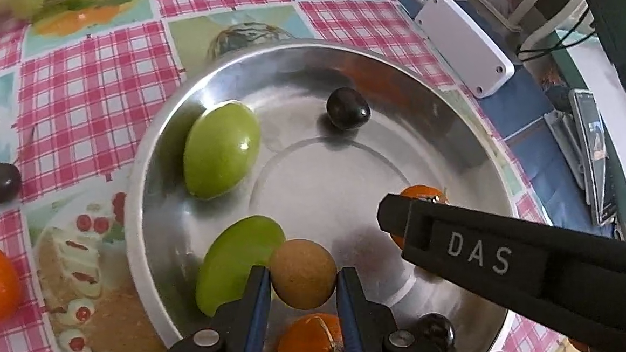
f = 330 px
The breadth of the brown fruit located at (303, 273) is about three centimetres.
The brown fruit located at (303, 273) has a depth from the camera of twelve centimetres.
